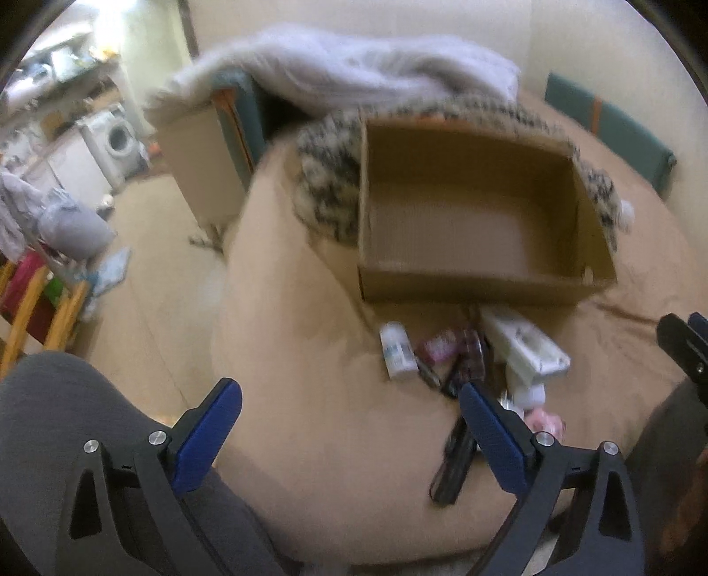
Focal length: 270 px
If some code reports x(the white power strip) > x(the white bottle at pixel (397, 349)) for this photo, which way across the image, right or left, does its x-axis run?
Right

Which border of the image, right or left, is nearer to the white power strip?
Right

